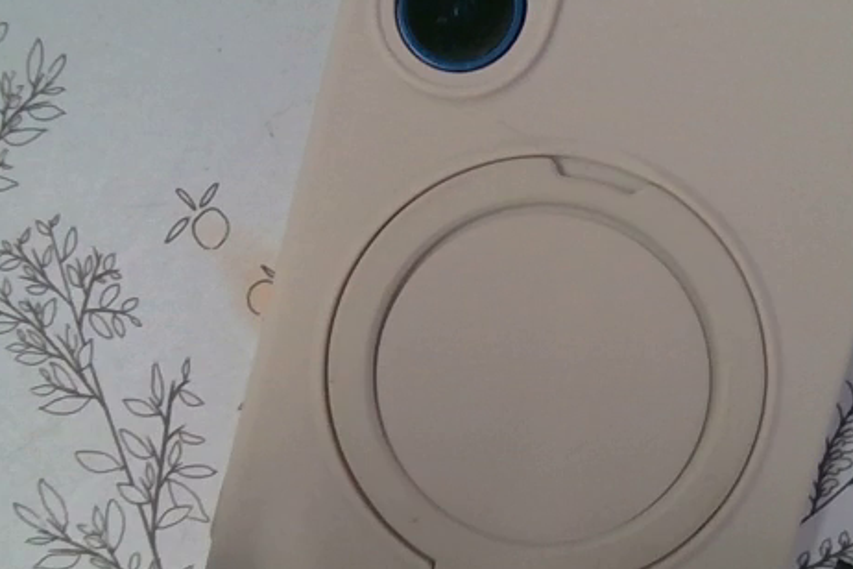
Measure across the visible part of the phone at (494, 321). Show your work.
Real size ≈ 8.2 cm
Endpoints: (278, 268), (830, 404)
Size in pixels = √((830 - 278)² + (404 - 268)²) = 569 px
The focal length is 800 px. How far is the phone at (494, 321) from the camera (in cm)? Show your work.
Distance = focal length × real size / size in pixels = 800 × 8.2 / 569 = 11.5 cm
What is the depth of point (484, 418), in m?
0.12
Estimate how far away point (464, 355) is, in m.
0.12
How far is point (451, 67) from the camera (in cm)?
11.0
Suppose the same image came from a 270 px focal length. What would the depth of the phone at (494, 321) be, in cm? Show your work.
Distance = focal length × real size / size in pixels = 270 × 8.2 / 569 = 3.9 cm
